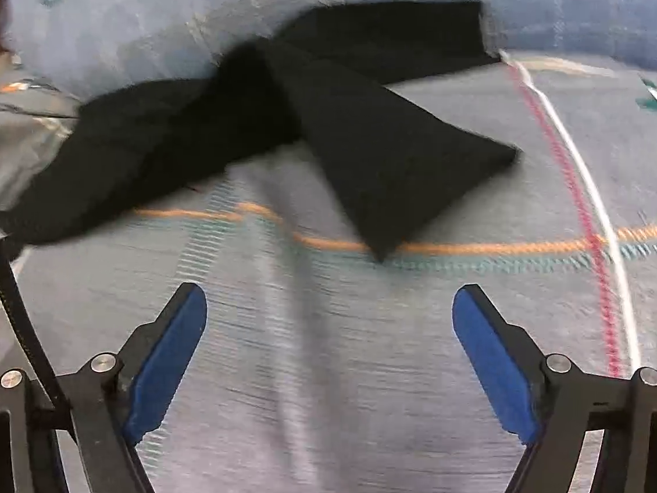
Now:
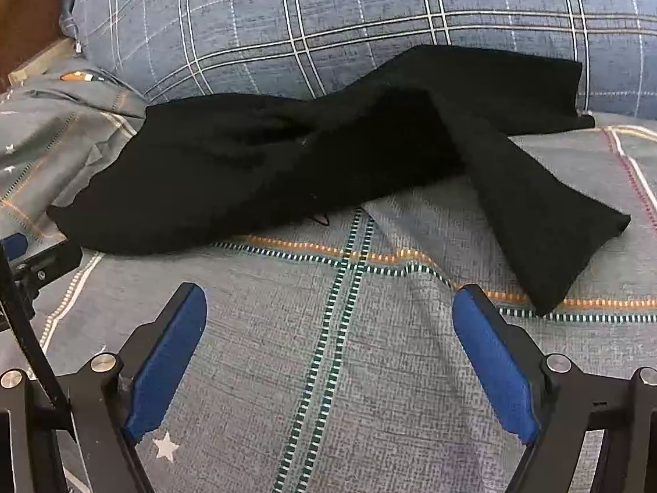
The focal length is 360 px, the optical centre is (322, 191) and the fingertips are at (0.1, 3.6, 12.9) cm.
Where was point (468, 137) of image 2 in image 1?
[310, 90]
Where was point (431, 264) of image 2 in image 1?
[271, 218]
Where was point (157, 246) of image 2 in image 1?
[69, 231]
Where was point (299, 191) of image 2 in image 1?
[175, 164]
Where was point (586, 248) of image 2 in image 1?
[455, 188]
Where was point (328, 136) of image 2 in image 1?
[182, 111]
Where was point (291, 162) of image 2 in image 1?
[155, 139]
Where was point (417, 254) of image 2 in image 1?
[259, 209]
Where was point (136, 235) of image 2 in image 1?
[60, 224]
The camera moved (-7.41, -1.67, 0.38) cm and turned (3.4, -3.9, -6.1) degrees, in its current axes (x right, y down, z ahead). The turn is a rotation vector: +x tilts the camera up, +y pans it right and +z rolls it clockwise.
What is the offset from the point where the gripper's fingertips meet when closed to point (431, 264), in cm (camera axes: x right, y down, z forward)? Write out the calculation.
In image 1: (271, 218)
Lens distortion: small
Without the rotation = (271, 218) rotated by (-3.4, 3.9, 6.1) degrees = (292, 235)
Parallax in x = 292 - 431 = -139 px
Pixels from centre = 292 - 322 = -30 px
Depth = (focal length * move right - pixels from centre * move ahead) / parallax = (360 * (-7.41) - (-30) * 0.38) / (-139) = (-2667.6 - (-11.4)) / (-139) = -2656.2 / (-139) = 19.1 cm
Right of the camera ≈ 6.0 cm
Down from the camera ≈ 4.1 cm
From the fingertips = (right, down, depth) - fingertips = (6.0, 4.1, 19.1) - (0.1, 3.6, 12.9) = (5.9, 0.5, 6.2) cm
Between the fingers? no
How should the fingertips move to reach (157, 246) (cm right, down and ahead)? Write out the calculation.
In image 1: (69, 231)
Lens distortion: too large to triangulate
Depth ≈ 25.3 cm
Right of the camera ≈ -12.7 cm
Down from the camera ≈ 4.2 cm
From the fingertips = (right, down, depth) - fingertips = (-12.7, 4.2, 25.3) - (0.1, 3.6, 12.9) = (-12.8, 0.6, 12.4) cm
Between the fingers? no
